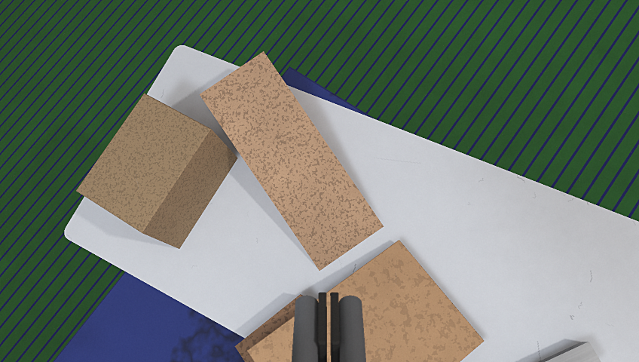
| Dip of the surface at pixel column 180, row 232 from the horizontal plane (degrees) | 90 |
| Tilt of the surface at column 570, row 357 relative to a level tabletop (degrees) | 0 |
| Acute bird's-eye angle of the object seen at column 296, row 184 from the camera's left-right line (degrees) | 57 |
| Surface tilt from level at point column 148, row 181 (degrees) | 0 |
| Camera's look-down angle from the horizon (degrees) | 70 |
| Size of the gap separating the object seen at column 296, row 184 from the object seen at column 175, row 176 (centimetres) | 0.6 |
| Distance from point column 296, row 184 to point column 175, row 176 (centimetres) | 9.3 |
